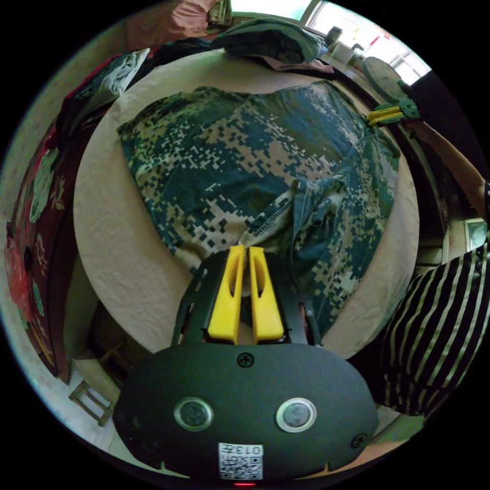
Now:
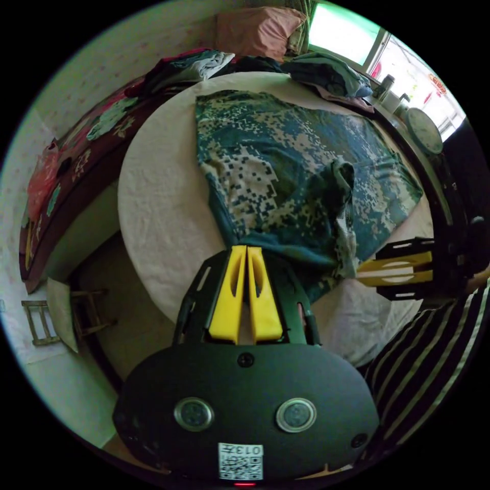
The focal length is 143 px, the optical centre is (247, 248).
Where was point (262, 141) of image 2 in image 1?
[231, 181]
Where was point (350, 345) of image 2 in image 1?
[359, 335]
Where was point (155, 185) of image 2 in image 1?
[139, 290]
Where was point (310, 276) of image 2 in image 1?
[321, 317]
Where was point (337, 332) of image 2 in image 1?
[347, 333]
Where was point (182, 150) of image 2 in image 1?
[139, 232]
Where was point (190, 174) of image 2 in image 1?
[168, 267]
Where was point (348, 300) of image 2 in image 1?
[353, 310]
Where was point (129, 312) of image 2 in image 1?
hidden
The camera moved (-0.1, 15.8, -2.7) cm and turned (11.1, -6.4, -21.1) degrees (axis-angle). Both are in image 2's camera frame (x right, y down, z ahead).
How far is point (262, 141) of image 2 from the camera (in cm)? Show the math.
In image 1: (231, 181)
Lens distortion: too large to triangulate
Depth by eye: about 24.4 cm
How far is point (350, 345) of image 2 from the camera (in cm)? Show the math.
In image 1: (359, 335)
Lens distortion: too large to triangulate
Depth by eye: about 19.2 cm
